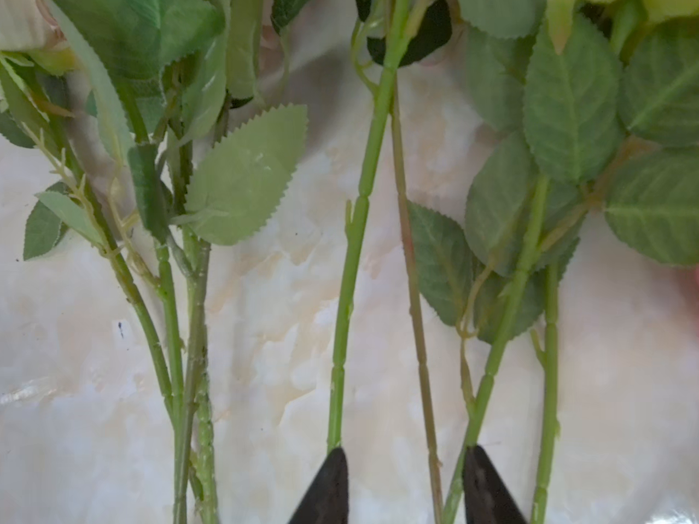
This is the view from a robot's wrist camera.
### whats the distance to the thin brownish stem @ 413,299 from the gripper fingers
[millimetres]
72 mm in a straight line.

